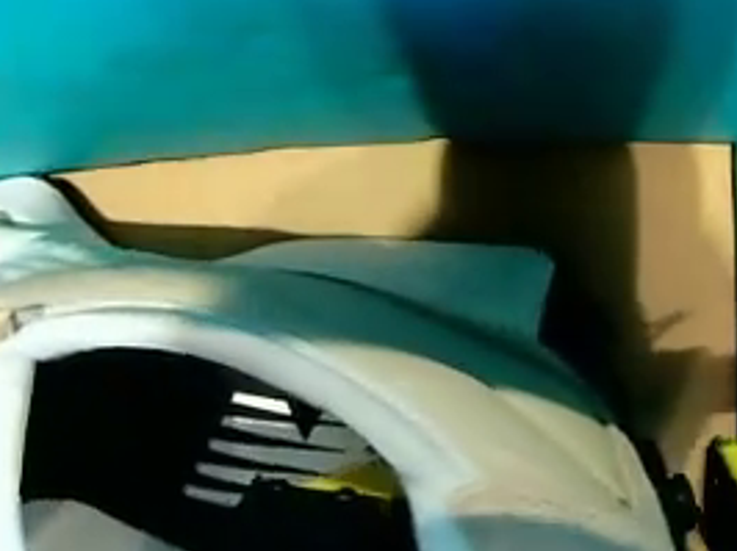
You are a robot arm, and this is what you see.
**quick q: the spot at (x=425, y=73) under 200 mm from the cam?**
yes

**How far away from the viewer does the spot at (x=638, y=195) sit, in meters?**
0.137 m

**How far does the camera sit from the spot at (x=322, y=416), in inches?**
4.5 in

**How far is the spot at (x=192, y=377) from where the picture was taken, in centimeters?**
11.9 cm

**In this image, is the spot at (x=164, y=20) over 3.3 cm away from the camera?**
yes

